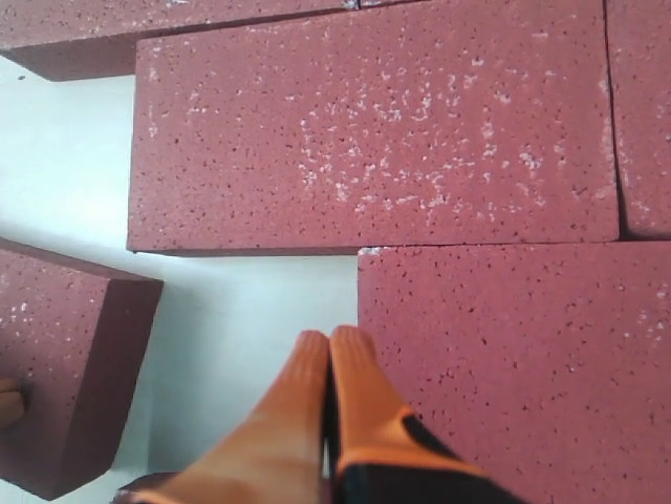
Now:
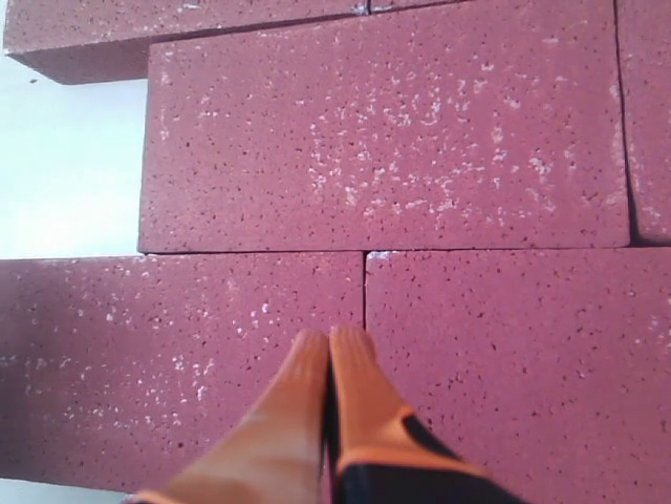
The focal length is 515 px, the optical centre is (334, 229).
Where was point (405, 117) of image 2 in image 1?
[395, 112]
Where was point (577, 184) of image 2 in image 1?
[566, 178]
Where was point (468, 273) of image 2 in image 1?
[458, 268]
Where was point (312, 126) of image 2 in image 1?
[303, 122]
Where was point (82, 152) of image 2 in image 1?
[71, 149]
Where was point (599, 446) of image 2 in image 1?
[589, 440]
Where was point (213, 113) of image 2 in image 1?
[202, 110]
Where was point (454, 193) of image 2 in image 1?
[445, 189]
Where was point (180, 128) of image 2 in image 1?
[169, 125]
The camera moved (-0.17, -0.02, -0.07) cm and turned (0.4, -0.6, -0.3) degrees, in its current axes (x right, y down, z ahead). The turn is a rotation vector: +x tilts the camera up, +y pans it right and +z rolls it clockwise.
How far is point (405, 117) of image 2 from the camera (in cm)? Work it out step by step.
Same point in image 1: (395, 112)
Lens distortion: small
Corrected for the turn = (395, 112) rotated by (-0.4, 0.6, 0.3) degrees = (401, 116)
Disparity in x = 401 - 405 = -4 px, too small to triangulate
Depth by eye: about 24.8 cm
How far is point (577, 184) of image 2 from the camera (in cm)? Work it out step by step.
Same point in image 1: (566, 178)
Lens distortion: small
Corrected for the turn = (566, 178) rotated by (-0.4, 0.6, 0.3) degrees = (573, 183)
Disparity in x = 573 - 577 = -4 px, too small to triangulate
Depth by eye: about 22.3 cm
